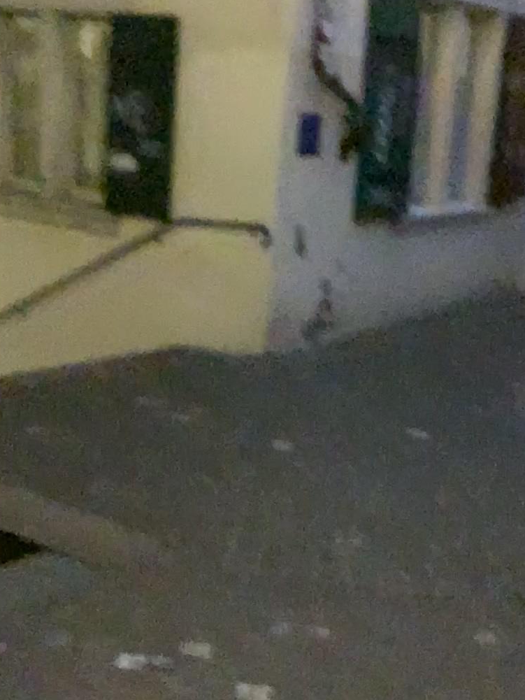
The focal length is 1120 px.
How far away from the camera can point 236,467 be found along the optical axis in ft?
16.3

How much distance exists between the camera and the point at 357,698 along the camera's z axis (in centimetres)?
312

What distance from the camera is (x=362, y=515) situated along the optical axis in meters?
4.69

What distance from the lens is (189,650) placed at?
11.0 ft

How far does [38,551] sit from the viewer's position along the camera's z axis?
417cm

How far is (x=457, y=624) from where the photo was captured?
3.72 meters
